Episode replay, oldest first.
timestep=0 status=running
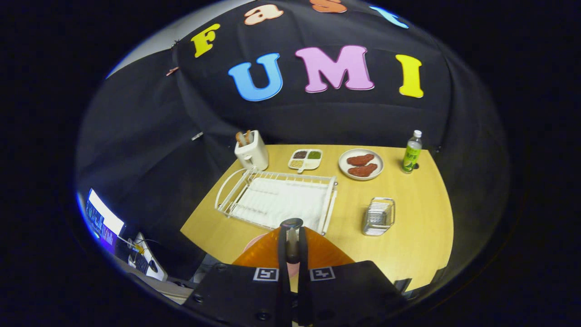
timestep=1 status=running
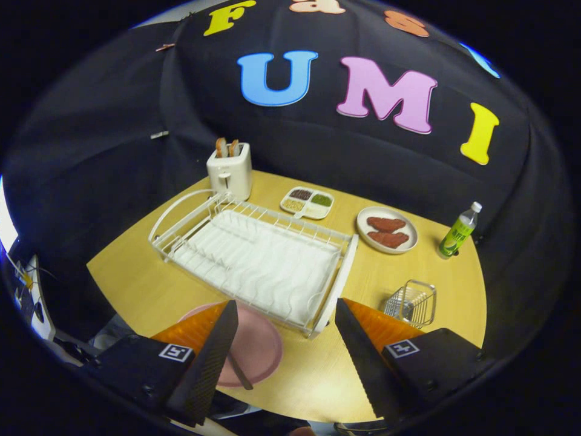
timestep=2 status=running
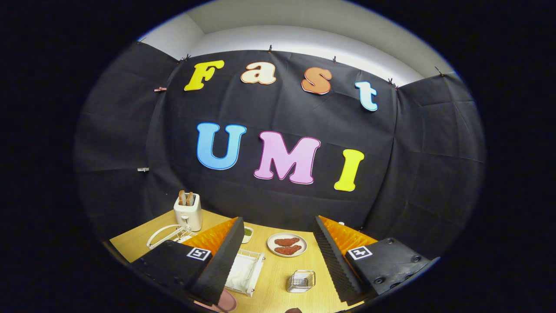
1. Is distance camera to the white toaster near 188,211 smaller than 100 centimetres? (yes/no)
Yes
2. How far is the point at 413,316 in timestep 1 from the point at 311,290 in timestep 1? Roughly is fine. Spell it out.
Twenty-three centimetres
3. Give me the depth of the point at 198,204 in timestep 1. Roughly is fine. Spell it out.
Sixty-one centimetres
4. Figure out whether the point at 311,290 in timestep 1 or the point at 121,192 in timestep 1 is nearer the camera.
The point at 311,290 in timestep 1
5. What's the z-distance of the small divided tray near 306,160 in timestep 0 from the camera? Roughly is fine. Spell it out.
Seventy-three centimetres
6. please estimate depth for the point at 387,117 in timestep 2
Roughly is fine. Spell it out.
Eighty-three centimetres
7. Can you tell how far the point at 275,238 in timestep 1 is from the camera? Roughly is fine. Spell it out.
Forty-nine centimetres
